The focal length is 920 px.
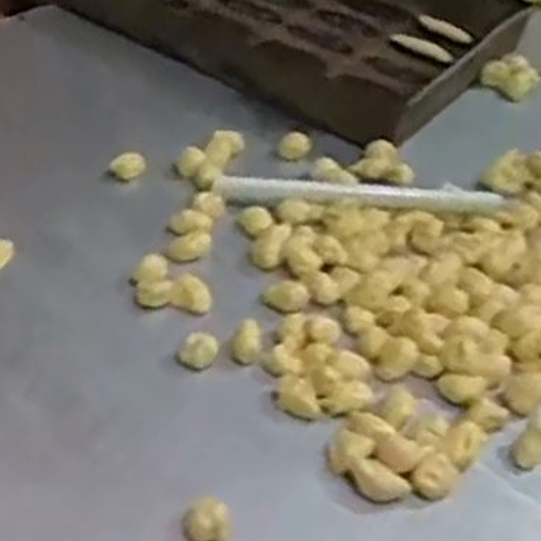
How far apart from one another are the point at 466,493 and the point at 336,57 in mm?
677

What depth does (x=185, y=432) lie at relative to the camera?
0.694m

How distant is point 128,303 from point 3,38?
483 mm

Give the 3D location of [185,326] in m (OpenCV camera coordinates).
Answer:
(-0.071, 0.047, 0.757)

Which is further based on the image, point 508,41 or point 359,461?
point 508,41

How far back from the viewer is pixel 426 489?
668 millimetres

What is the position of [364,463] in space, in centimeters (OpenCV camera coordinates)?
(6.8, 14.1, 67.1)

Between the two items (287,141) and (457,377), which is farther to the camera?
(287,141)

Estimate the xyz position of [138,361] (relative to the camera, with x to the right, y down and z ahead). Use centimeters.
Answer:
(-10.7, 7.4, 73.7)

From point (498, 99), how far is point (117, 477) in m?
0.748

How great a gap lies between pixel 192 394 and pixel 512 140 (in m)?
0.686

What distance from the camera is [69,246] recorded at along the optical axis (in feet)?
2.768

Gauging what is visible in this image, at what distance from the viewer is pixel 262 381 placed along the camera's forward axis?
2.411 ft

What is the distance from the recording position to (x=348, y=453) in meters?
0.677

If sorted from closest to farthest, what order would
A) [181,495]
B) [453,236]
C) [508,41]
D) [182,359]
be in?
[181,495] → [182,359] → [453,236] → [508,41]

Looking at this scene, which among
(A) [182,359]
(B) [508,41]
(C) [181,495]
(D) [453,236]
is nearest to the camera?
(C) [181,495]

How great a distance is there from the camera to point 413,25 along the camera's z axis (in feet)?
4.080

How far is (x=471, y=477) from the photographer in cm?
68.4

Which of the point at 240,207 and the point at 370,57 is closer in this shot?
the point at 240,207

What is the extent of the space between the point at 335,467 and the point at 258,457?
5.8 centimetres

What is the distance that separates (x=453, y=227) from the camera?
35.83 inches

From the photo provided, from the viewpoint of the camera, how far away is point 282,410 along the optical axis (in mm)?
721

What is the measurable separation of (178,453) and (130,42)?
2.038ft
